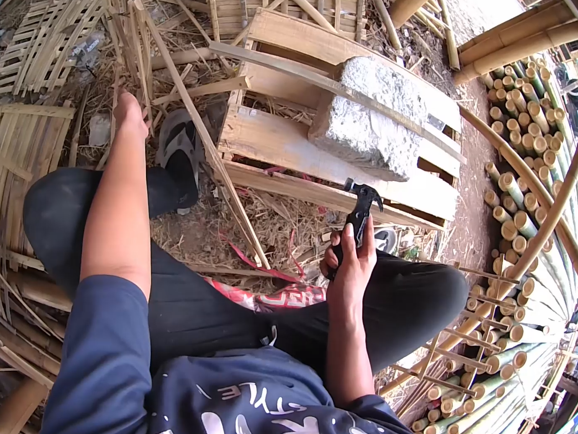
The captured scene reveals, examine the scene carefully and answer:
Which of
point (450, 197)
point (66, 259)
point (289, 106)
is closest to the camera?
point (66, 259)

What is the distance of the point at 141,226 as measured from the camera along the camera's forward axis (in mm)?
279

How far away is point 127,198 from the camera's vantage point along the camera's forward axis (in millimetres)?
271

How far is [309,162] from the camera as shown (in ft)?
1.50

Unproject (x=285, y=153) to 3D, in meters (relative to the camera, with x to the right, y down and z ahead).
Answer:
(-0.005, -0.110, 0.440)

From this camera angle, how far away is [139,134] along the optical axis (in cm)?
34.4

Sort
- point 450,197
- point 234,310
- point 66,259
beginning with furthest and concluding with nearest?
point 450,197 → point 234,310 → point 66,259

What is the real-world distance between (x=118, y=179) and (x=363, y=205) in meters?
0.36

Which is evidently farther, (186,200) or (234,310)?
(186,200)

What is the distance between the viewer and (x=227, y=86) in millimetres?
350

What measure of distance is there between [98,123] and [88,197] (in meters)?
0.48

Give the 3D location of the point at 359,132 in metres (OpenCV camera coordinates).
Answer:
(0.115, -0.133, 0.385)

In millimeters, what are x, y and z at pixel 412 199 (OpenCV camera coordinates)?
(283, -40, 536)

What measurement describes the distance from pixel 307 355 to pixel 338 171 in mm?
338

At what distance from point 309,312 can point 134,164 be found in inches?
15.35

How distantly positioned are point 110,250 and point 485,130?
1.51 metres

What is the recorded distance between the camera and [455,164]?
1.869 feet

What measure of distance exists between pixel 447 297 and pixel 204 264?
635 mm

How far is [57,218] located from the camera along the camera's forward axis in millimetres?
219

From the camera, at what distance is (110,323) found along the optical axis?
16.7cm

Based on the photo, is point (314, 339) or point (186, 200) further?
point (186, 200)

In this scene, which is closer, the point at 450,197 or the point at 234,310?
the point at 234,310

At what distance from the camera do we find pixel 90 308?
0.17m
